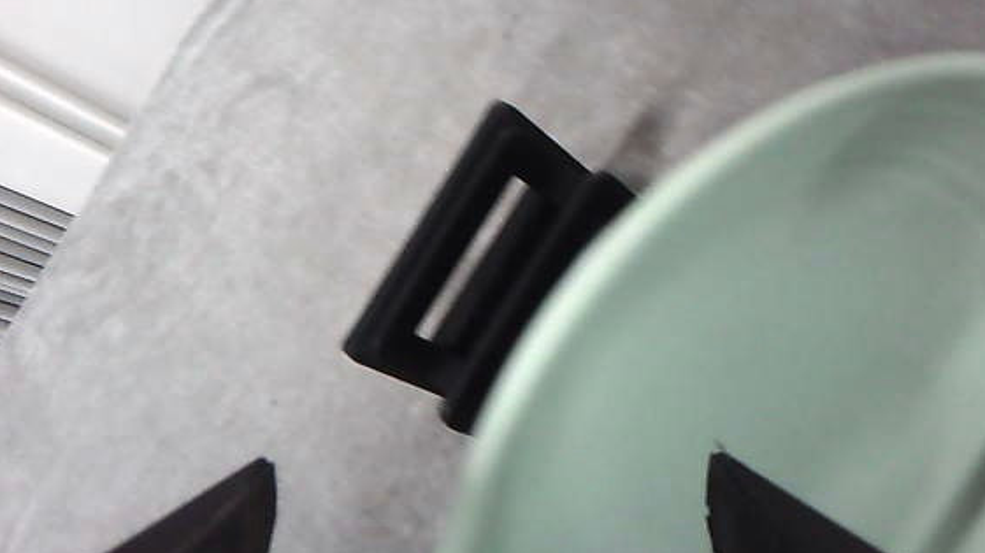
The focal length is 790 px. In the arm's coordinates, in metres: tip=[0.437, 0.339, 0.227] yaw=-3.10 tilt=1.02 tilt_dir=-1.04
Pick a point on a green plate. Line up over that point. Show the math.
Green plate: pixel (812, 304)
Going straight down, the gripper lands at: (505, 486)
Gap right in the picture ≈ 0.039 m
Gap up in the picture ≈ 0.041 m
Picture right, in the arm's axes = (cos(yaw), sin(yaw)) = (cos(-3.10), sin(-3.10)) = (-0.999, -0.042)
Picture up, in the arm's axes = (-sin(yaw), cos(yaw)) = (0.042, -0.999)
Move = gap right × picture right + gap up × picture up = 0.039 × (-0.999, -0.042) + 0.041 × (0.042, -0.999) = (-0.037, -0.043) m
Goal = tip + move = (0.437, 0.339) + (-0.037, -0.043) = (0.400, 0.296) m
Length of the move = √((-0.037)² + (-0.043)²) = 0.057 m
Lined up before moving (within 0.02 m)? 0.057 ≥ 0.02, so no
